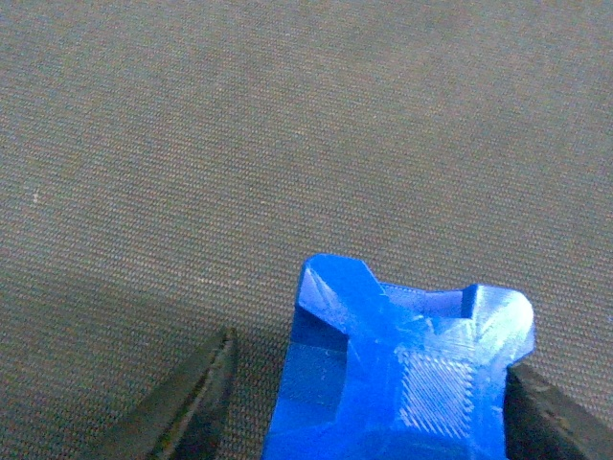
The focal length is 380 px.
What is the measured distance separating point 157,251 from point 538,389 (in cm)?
14.4

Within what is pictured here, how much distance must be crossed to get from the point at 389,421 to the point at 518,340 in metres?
0.034

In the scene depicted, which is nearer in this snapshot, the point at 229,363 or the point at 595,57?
the point at 229,363

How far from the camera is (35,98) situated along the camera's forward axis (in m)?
0.191

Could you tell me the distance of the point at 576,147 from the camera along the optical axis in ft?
0.643

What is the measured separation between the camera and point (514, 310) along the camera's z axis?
8.2cm

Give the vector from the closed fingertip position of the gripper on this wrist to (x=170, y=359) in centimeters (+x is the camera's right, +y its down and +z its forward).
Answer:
(-6.4, 2.4, 4.5)

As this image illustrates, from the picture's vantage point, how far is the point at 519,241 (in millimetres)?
173

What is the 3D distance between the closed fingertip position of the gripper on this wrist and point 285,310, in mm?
58

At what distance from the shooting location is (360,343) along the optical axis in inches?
2.94

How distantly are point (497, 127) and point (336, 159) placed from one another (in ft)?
0.288

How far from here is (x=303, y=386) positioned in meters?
0.084

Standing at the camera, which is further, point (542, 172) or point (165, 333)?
point (542, 172)

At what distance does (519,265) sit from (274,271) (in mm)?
108

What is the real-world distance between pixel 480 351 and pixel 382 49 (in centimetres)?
19.1

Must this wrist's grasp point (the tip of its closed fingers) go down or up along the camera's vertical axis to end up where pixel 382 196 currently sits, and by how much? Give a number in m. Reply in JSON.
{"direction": "up", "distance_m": 0.042}

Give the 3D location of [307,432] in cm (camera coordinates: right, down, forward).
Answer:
(-0.1, 3.7, 7.2)

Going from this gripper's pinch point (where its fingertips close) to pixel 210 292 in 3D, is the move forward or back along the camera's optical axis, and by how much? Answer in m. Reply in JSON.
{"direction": "forward", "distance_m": 0.056}

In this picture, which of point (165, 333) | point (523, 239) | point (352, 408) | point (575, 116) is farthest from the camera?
point (575, 116)

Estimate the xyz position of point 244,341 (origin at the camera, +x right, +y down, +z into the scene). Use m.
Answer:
(-0.027, 0.041, 0.150)

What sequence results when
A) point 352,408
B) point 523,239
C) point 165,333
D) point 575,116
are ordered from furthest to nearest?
point 575,116, point 523,239, point 165,333, point 352,408

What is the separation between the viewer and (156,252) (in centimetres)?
16.3

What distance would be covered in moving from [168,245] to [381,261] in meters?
0.092

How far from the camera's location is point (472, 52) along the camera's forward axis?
0.219m

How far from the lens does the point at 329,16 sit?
224mm

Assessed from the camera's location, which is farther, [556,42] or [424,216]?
[556,42]

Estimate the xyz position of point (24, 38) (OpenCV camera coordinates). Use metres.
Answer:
(-0.156, -0.108, 0.206)
